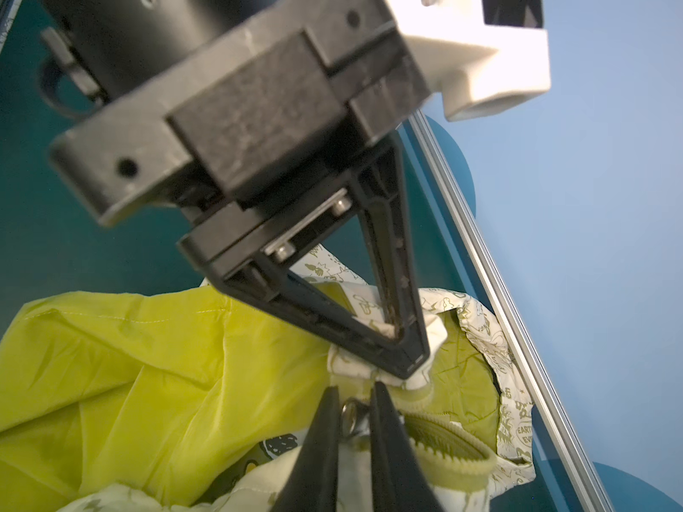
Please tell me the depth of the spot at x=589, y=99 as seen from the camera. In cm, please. approximately 45.3 centimetres
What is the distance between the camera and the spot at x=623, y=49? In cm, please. approximately 41.8 centimetres
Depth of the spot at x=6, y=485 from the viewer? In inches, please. approximately 8.5 inches
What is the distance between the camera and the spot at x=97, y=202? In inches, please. approximately 2.0 inches
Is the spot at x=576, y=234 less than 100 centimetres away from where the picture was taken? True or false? true
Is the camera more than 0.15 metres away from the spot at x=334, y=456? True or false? false
